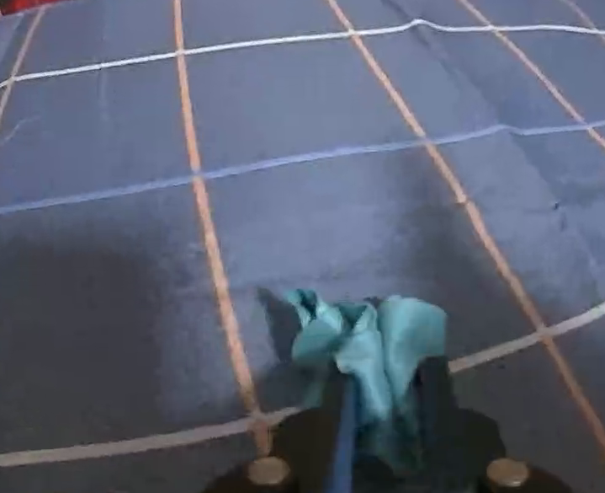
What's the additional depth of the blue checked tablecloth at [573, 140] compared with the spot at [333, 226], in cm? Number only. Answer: 3.5
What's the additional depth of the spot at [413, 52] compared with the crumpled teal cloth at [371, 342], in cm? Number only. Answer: 12.5
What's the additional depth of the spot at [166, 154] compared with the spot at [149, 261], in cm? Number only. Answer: 3.1
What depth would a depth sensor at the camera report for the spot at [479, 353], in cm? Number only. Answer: 14.0
